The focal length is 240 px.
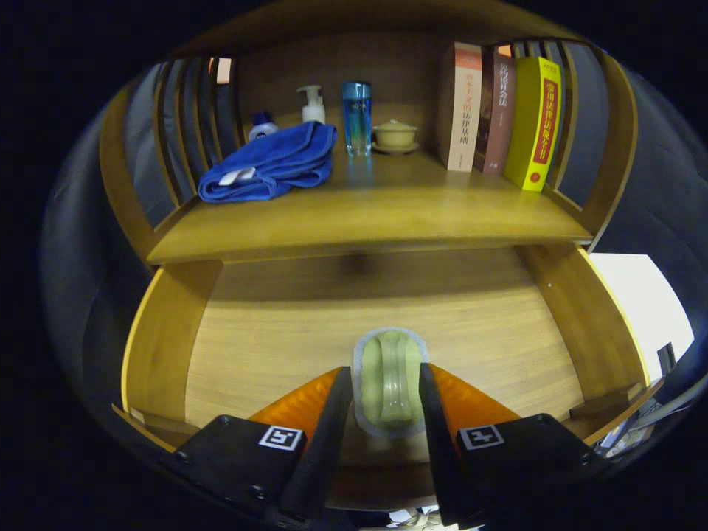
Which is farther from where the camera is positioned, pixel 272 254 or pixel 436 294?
pixel 436 294

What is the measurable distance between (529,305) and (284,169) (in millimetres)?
383

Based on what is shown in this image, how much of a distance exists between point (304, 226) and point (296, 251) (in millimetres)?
32

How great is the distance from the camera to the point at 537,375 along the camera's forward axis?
0.192m

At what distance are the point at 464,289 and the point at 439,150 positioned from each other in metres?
0.301

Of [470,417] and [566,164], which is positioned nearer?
[470,417]

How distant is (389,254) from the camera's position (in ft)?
1.188

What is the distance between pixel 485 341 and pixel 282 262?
0.317 metres

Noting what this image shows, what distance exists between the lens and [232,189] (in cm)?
28.1

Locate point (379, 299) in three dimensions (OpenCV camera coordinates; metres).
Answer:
(0.032, 0.049, 0.305)

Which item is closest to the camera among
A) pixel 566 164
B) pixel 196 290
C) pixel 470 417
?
pixel 470 417

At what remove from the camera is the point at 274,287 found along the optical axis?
33.7 cm

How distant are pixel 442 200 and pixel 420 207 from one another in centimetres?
3.6

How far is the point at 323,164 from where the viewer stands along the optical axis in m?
0.292

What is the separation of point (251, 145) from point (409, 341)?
371mm

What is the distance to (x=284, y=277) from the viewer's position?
35.0cm

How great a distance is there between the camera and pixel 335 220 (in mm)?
228

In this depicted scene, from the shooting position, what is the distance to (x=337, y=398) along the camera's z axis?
0.340ft

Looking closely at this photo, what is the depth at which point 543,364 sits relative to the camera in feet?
0.653

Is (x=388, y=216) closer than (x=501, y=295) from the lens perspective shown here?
Yes

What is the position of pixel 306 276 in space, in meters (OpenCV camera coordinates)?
(-0.070, 0.017, 0.348)

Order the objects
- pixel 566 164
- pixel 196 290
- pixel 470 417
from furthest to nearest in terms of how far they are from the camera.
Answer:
pixel 196 290 > pixel 566 164 > pixel 470 417

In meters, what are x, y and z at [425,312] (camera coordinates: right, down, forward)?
(0.088, 0.066, 0.283)
